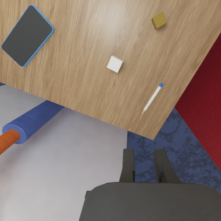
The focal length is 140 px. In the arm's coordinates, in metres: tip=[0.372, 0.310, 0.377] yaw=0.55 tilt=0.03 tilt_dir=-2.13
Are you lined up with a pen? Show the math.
Pen: pixel (153, 97)
Spot straight below the gripper: (135, 84)
Offset right in the image ≈ 0.055 m
Offset up in the image ≈ -0.039 m
Image right, in the arm's axes = (cos(yaw), sin(yaw)) = (cos(0.55), sin(0.55)) = (0.853, 0.523)
Image up, in the arm's axes = (-sin(yaw), cos(yaw)) = (-0.523, 0.853)
Move = offset right * image right + offset up * image up = 0.055 * (0.853, 0.523) + (-0.039) * (-0.523, 0.853) = (0.067, -0.005) m
New position = tip + move = (0.372, 0.310) + (0.067, -0.005) = (0.439, 0.305) m
Length of the move = sqrt(0.067^2 + (-0.005)^2) = 0.067 m
Lined up (within 0.02 m)? 0.067 >= 0.02, so no
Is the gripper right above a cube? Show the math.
Cube: pixel (114, 63)
Spot straight below the gripper: (135, 84)
Offset right in the image ≈ -0.059 m
Offset up in the image ≈ 0.062 m
Image right, in the arm's axes = (cos(yaw), sin(yaw)) = (cos(0.55), sin(0.55)) = (0.853, 0.523)
Image up, in the arm's axes = (-sin(yaw), cos(yaw)) = (-0.523, 0.853)
Move = offset right * image right + offset up * image up = -0.059 * (0.853, 0.523) + 0.062 * (-0.523, 0.853) = (-0.083, 0.022) m
New position = tip + move = (0.372, 0.310) + (-0.083, 0.022) = (0.289, 0.332) m
Length of the move = sqrt((-0.083)^2 + 0.022^2) = 0.086 m
Lined up (within 0.02 m)? 0.086 >= 0.02, so no
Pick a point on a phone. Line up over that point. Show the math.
Phone: pixel (27, 36)
Spot straight below the gripper: (135, 84)
Offset right in the image ≈ -0.298 m
Offset up in the image ≈ 0.130 m
Image right, in the arm's axes = (cos(yaw), sin(yaw)) = (cos(0.55), sin(0.55)) = (0.853, 0.523)
Image up, in the arm's axes = (-sin(yaw), cos(yaw)) = (-0.523, 0.853)
Move = offset right * image right + offset up * image up = -0.298 * (0.853, 0.523) + 0.130 * (-0.523, 0.853) = (-0.322, -0.045) m
New position = tip + move = (0.372, 0.310) + (-0.322, -0.045) = (0.050, 0.265) m
Length of the move = sqrt((-0.322)^2 + (-0.045)^2) = 0.325 m
Lined up before the move (within 0.02 m)? 0.325 >= 0.02, so no
